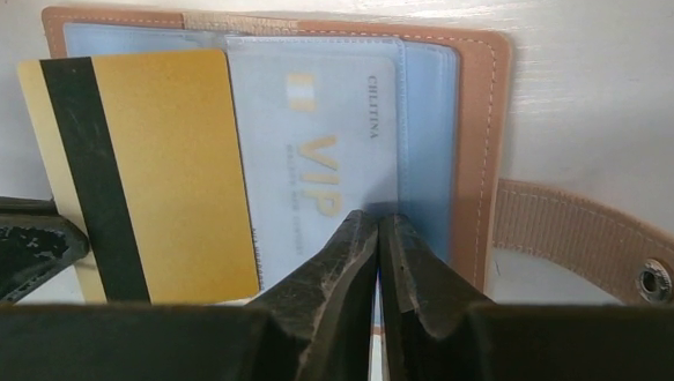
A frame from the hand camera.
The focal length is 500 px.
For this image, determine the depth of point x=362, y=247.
11.5cm
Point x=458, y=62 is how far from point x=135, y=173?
10.1cm
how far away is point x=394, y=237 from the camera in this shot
12.2cm
